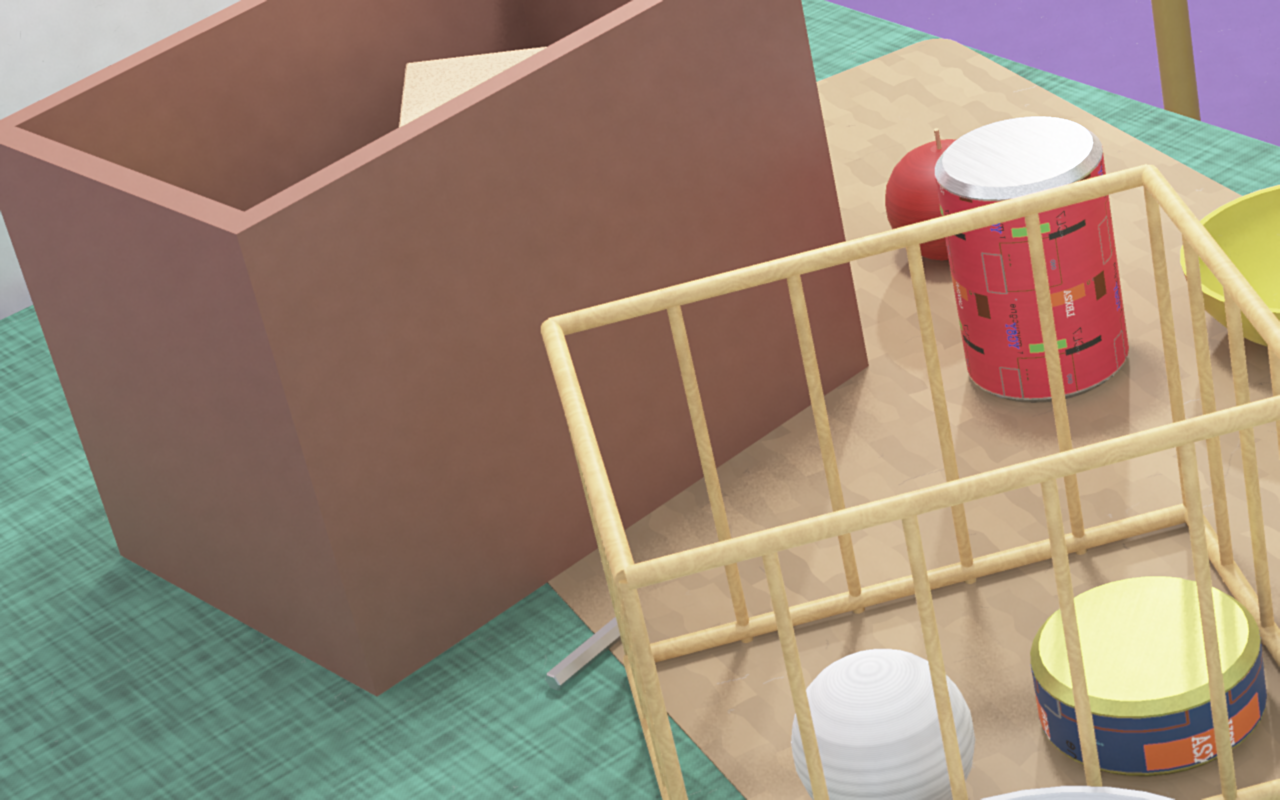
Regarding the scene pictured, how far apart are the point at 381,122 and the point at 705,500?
24.5 cm

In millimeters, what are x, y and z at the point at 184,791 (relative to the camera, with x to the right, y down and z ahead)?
(-185, 159, 1167)

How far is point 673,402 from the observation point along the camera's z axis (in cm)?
126.8

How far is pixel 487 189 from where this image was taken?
116.5cm

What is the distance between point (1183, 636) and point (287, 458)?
0.36 meters

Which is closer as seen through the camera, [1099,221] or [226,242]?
[226,242]

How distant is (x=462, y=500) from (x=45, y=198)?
0.22 m

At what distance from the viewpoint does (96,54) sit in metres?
1.59

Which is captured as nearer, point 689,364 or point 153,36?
point 689,364

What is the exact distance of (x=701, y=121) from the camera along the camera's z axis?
1235mm

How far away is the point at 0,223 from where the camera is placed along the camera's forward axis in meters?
1.59

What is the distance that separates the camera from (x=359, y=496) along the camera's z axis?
45.72 inches

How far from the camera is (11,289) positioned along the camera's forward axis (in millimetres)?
1605

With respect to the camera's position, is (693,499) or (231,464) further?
(693,499)

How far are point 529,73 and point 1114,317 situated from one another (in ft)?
0.98

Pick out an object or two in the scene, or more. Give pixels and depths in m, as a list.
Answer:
- can (1149, 676): 1.046 m

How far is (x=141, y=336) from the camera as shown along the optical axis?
47.20 inches

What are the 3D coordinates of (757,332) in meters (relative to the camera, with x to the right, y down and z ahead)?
(0.053, -0.030, 1.292)
